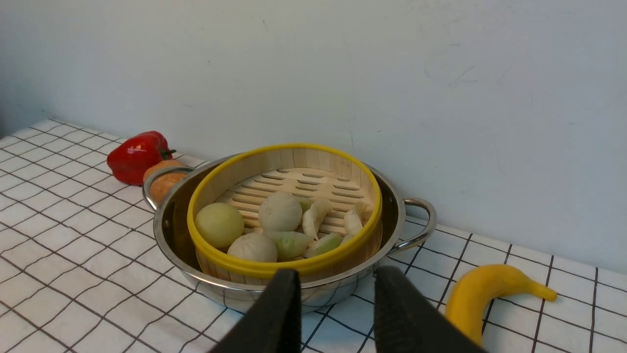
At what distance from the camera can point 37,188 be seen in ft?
2.325

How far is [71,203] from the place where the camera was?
0.666 meters

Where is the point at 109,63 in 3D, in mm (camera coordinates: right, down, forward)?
(-357, -201, 747)

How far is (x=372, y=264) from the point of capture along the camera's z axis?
1.401 ft

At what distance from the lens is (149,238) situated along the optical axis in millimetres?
582

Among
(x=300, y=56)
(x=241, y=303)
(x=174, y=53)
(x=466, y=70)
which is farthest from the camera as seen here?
(x=174, y=53)

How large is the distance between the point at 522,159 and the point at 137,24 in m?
0.575

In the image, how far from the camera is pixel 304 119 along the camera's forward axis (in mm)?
621

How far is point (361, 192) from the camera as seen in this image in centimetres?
55.4

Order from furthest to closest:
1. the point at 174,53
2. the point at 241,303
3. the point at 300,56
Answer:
the point at 174,53 → the point at 300,56 → the point at 241,303

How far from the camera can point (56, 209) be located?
2.147ft

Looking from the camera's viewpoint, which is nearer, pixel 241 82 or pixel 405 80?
pixel 405 80

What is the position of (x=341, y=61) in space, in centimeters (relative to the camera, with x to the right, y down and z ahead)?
(2.3, -15.3, 55.3)

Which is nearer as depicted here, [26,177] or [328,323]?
[328,323]

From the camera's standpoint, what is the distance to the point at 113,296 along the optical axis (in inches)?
19.42

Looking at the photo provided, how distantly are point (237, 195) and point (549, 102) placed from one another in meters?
0.381

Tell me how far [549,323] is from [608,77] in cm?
24.8

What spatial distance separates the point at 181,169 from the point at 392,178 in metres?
0.293

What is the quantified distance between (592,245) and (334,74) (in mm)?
365

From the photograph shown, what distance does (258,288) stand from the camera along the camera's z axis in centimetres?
39.4

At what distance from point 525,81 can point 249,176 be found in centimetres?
35.9

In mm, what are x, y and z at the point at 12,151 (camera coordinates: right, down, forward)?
(-574, -61, 825)
